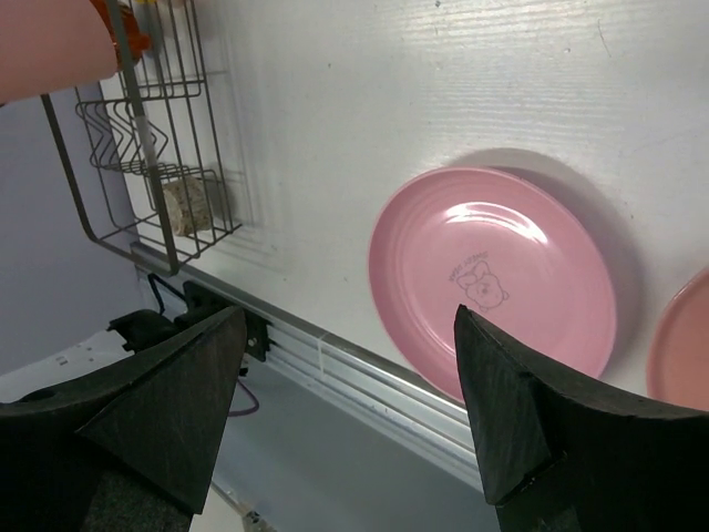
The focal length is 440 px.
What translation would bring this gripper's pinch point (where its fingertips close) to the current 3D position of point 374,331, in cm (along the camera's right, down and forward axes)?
(1.8, 5.2, 30.2)

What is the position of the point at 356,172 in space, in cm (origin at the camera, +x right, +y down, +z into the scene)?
(-0.6, -8.3, 39.6)

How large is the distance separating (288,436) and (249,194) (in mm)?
372

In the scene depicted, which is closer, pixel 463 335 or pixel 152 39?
pixel 463 335

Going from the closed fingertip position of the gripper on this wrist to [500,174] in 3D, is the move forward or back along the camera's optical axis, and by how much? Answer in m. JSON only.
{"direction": "forward", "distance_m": 0.139}

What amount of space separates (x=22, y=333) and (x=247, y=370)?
1.269ft

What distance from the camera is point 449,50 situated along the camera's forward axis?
302mm

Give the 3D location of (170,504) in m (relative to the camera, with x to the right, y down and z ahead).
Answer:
(-0.042, 0.053, 0.094)

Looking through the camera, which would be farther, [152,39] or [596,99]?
[152,39]

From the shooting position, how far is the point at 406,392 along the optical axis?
0.45m

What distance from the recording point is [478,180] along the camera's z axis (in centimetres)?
31.0

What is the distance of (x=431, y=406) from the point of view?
0.43m

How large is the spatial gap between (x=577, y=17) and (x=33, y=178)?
2.505 feet

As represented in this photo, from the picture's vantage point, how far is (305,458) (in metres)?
0.65

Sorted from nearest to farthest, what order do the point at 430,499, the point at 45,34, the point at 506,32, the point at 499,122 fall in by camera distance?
1. the point at 506,32
2. the point at 499,122
3. the point at 45,34
4. the point at 430,499

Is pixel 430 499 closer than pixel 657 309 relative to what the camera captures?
No

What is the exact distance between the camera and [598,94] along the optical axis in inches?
9.96

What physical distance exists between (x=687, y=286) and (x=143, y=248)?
2.629ft

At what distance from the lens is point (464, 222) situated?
1.111 feet

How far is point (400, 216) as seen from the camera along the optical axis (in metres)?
0.37

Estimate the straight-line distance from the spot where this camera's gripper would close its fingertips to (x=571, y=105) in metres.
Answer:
0.21

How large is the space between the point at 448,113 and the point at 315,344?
1.047ft

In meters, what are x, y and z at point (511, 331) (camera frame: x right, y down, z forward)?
(0.117, 0.054, 0.343)

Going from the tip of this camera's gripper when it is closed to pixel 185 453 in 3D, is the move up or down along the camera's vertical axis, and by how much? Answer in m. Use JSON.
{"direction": "down", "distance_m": 0.026}

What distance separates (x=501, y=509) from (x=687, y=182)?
229 millimetres

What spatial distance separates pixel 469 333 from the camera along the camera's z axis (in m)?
0.13

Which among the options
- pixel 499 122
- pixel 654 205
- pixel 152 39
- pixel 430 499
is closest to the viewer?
pixel 654 205
